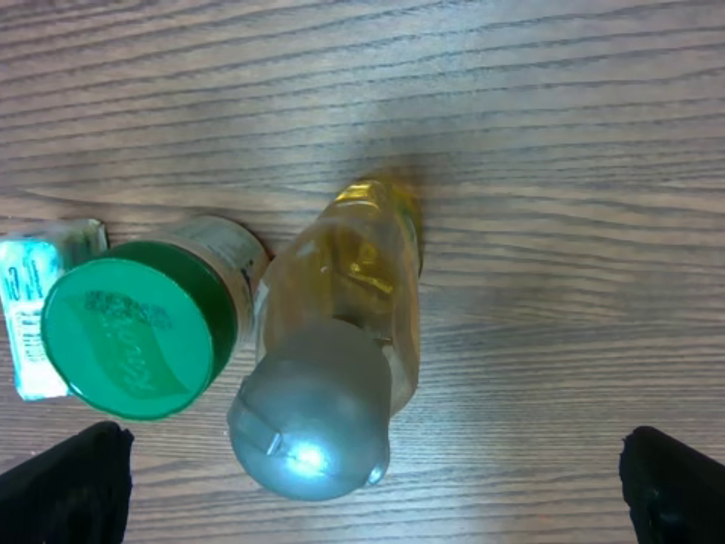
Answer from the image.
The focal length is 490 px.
fingertip plane to the yellow bottle @ 342,333: 1.8cm.
the green-lidded jar @ 138,333 ahead of fingertips along the tool axis: 7.9cm.
L/R of the green-lidded jar @ 138,333 w.r.t. gripper: Left.
claw alignment to the yellow bottle @ 342,333: Left 1.0cm and up 1.5cm.
